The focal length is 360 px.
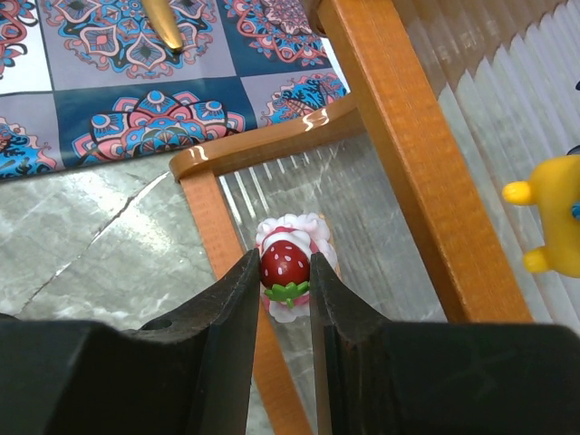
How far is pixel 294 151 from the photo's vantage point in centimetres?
25.1

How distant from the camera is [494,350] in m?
0.032

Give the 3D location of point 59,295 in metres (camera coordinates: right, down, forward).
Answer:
(-0.134, 0.045, 0.198)

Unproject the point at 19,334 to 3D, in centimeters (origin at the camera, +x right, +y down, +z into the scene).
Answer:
(-2.6, 1.1, 3.4)

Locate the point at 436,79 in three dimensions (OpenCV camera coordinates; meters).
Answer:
(0.042, -0.041, 0.106)

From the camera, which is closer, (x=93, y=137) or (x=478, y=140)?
(x=478, y=140)

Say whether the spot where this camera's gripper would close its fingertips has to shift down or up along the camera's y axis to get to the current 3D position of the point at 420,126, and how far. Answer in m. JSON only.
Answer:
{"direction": "up", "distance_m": 0.043}

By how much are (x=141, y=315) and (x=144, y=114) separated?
0.124m

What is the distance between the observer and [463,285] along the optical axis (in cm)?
9.0

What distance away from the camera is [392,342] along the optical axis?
0.109 feet

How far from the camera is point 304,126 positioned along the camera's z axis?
21.7 cm

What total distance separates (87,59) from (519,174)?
0.820 ft

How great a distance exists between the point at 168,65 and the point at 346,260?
18.2 cm

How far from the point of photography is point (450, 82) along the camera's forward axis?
0.356 feet

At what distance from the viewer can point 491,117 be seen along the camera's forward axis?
0.113 metres

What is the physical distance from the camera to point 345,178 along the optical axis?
0.870 ft

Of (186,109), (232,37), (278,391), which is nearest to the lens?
(278,391)

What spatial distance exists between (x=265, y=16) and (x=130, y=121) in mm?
133

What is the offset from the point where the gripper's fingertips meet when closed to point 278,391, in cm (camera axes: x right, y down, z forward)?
(-0.5, 8.1, 5.2)

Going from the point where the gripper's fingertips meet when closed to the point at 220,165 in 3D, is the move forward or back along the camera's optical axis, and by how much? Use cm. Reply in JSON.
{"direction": "forward", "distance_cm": 6.6}

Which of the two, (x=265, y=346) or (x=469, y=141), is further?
(x=265, y=346)

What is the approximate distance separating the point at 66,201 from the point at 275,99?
0.148m

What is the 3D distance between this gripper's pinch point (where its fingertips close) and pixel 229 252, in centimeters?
6.8

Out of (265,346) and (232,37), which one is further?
(232,37)

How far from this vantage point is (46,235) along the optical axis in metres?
0.202

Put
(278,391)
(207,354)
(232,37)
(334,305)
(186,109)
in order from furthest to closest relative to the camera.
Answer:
1. (232,37)
2. (186,109)
3. (278,391)
4. (334,305)
5. (207,354)

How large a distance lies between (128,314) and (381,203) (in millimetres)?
187
